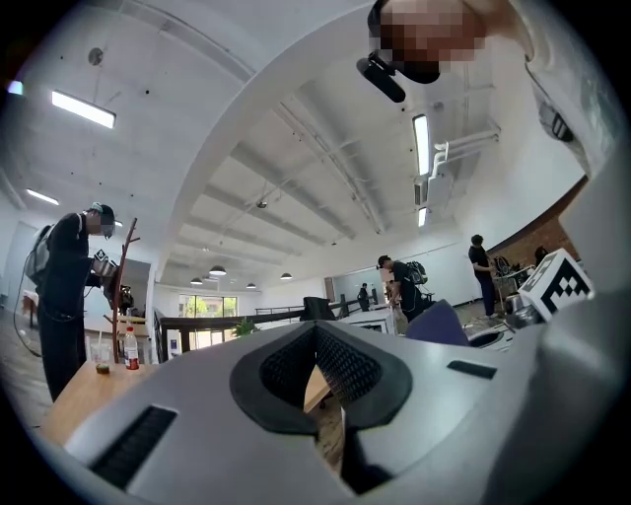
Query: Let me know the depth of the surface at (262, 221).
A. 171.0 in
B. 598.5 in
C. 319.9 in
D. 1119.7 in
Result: A
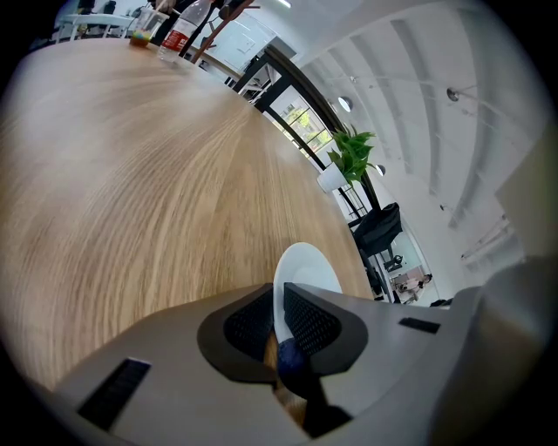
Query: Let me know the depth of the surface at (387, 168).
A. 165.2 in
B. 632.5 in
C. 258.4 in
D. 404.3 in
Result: A
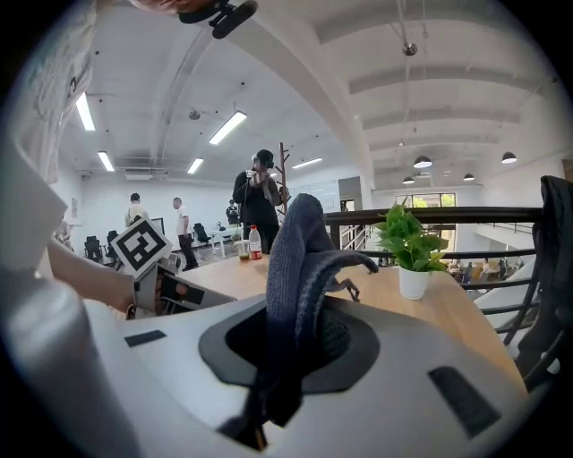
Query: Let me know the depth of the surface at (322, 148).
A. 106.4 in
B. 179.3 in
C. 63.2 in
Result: B
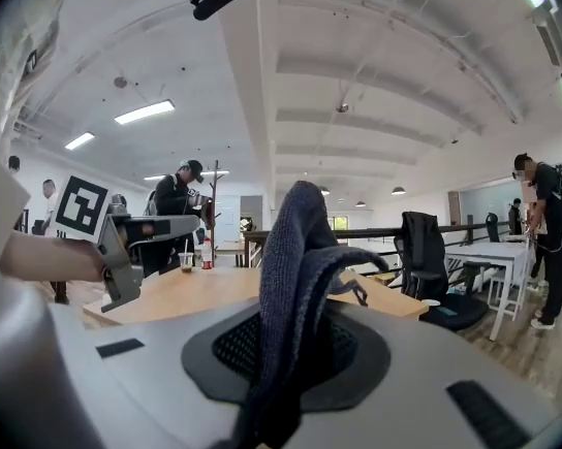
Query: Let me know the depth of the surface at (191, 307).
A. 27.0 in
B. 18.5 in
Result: B
